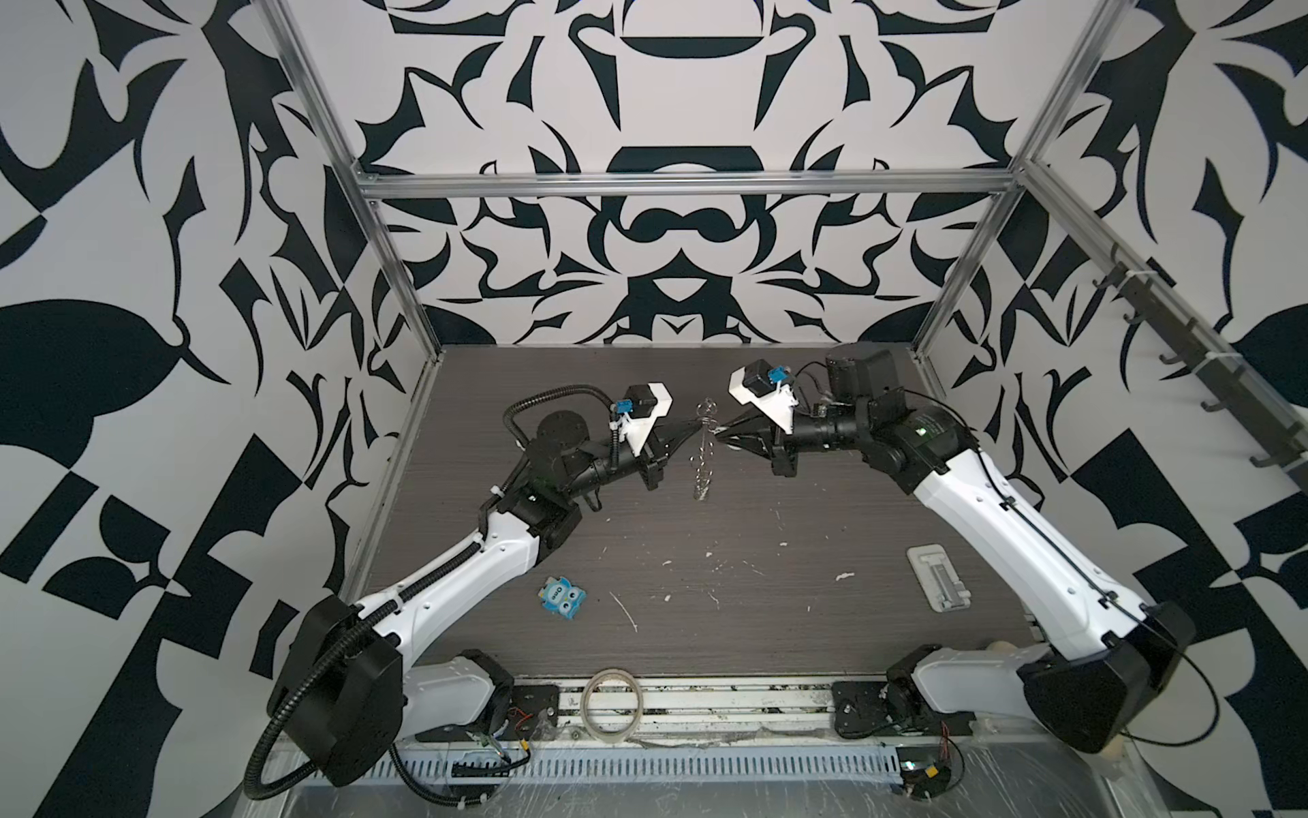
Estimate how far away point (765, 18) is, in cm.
76.4
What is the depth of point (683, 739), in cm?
74.0
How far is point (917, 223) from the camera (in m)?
1.036
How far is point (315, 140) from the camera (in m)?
0.859
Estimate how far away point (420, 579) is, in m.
0.476
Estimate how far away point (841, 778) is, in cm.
70.9
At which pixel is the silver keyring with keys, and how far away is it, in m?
(730, 502), 0.973 m
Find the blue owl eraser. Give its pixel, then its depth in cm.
(560, 595), 85.0 cm
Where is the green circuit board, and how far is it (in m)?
(924, 771), 0.717 m
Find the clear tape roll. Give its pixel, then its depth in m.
(592, 729), 0.732 m
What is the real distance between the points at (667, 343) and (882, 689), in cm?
81.6
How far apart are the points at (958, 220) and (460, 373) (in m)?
1.128
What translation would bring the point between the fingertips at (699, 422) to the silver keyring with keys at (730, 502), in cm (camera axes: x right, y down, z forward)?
8.1, 16.3, 27.6
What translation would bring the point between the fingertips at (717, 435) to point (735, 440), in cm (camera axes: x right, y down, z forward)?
2.3, 0.6, -0.9
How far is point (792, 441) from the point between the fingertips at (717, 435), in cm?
10.7
